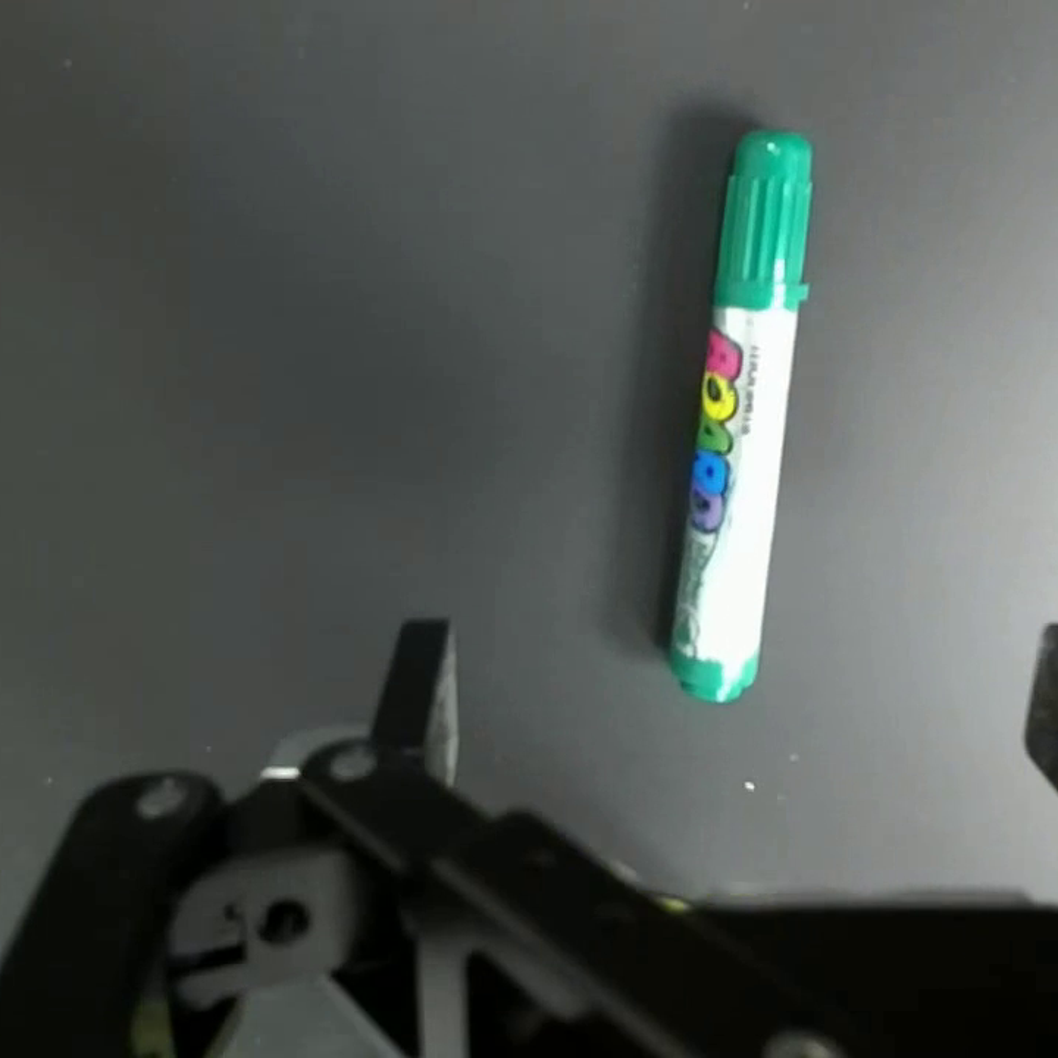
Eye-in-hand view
Query: Guess the length of the slim white plastic marker at (741, 428).
(a) 5 inches
(b) 1 inch
(c) 3 inches
(d) 2 inches
Result: (a)
Query: Tell me how far into the scene the slim white plastic marker at (741, 428) sits, measured from the camera.
(a) 1 inch
(b) 9 inches
(c) 4 inches
(d) 2 inches
Result: (b)
